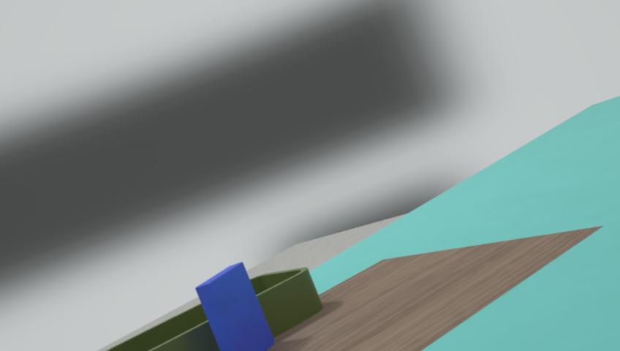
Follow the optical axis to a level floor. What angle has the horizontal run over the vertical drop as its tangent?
88°.
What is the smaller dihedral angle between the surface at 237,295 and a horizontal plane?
90°.
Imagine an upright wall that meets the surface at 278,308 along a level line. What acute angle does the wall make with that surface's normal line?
90°.
